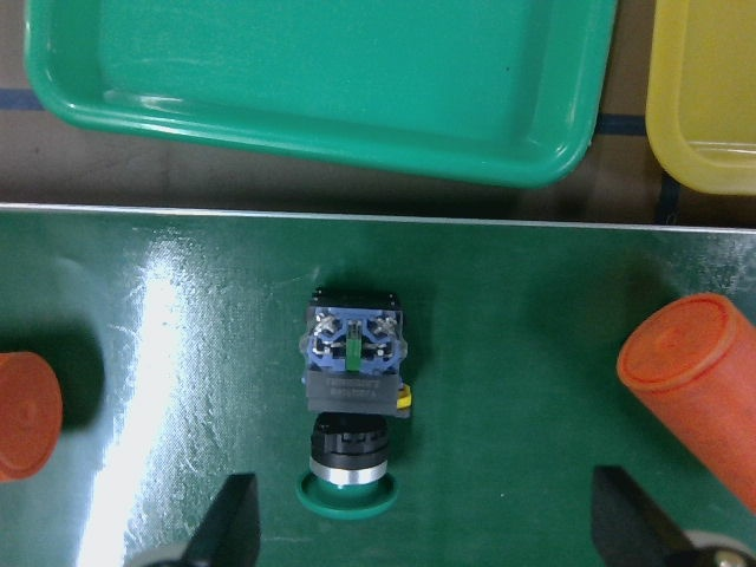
Give me the position of the plain orange cylinder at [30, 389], taking the gripper's closed fingertip point as the reference, in metres along the camera axes (x right, y down, z forward).
-0.139, -0.019, 0.039

